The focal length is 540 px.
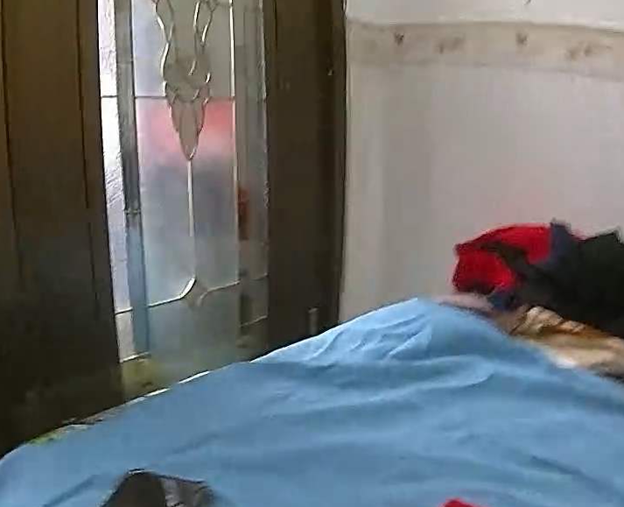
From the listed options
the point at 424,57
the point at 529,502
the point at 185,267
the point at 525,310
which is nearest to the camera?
the point at 529,502

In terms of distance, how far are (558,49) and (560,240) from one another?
1.240ft

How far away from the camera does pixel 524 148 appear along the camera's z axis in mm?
1009

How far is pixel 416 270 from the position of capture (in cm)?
122.5

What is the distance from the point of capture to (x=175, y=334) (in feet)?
3.148

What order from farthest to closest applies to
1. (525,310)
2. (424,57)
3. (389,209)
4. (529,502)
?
(389,209), (424,57), (525,310), (529,502)

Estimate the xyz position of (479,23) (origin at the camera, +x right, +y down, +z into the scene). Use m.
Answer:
(0.363, -0.492, 1.026)

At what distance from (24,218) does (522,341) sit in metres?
0.727

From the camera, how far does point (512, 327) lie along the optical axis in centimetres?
73.9

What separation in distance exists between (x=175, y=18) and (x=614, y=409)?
34.69 inches

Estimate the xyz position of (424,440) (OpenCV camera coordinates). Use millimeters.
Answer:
(118, 180, 512)

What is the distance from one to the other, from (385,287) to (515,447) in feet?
2.553

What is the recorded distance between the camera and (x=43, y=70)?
686mm

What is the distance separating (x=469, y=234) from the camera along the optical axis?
44.40 inches

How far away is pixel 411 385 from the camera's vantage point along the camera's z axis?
0.620 m

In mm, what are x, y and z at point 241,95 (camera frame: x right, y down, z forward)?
(-120, -301, 987)

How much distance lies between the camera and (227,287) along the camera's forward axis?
3.417ft

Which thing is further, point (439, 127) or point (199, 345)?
point (439, 127)

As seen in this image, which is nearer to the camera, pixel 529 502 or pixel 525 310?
pixel 529 502

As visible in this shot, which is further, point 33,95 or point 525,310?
point 525,310

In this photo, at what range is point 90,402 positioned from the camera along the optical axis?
832mm

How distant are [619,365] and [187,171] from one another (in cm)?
75.6

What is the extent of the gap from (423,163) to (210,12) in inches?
21.54
